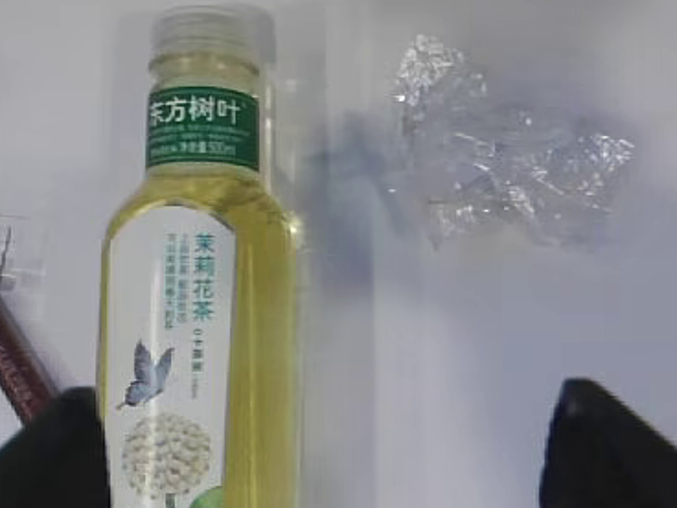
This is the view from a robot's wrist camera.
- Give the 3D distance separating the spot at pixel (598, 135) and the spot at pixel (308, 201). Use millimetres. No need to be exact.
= 112
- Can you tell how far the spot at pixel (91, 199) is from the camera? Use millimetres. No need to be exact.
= 365
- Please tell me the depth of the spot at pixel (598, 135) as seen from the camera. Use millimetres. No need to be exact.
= 335
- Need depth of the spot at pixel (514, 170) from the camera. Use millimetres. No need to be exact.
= 334
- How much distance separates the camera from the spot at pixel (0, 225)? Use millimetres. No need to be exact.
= 370
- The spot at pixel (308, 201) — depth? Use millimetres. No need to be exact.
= 350
